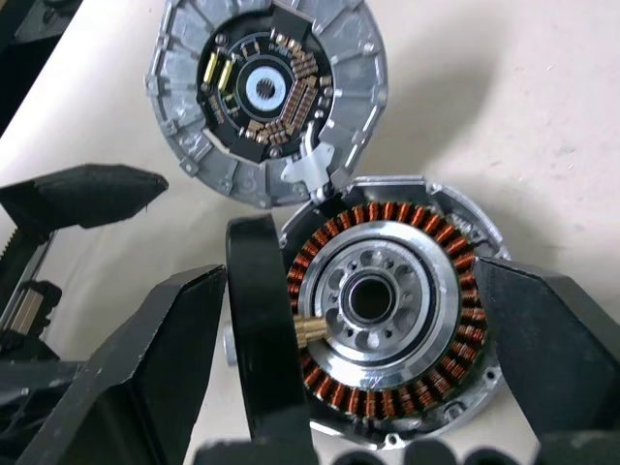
Operator: So how far away from us is the rotor at (x=263, y=339) in this picture?
(1) 2.9 centimeters
(2) 5.1 centimeters
(3) 1.6 centimeters
(4) 9.1 centimeters
Robot: (4)
Operator: What depth does the camera see point (x=509, y=151) at?
(1) 16.4 centimeters
(2) 29.3 centimeters
Robot: (1)
Operator: Determine whether point (x=333, y=428) is positioned at a distance of less than 30 centimeters from the camera.
(1) Yes
(2) No
Robot: (1)
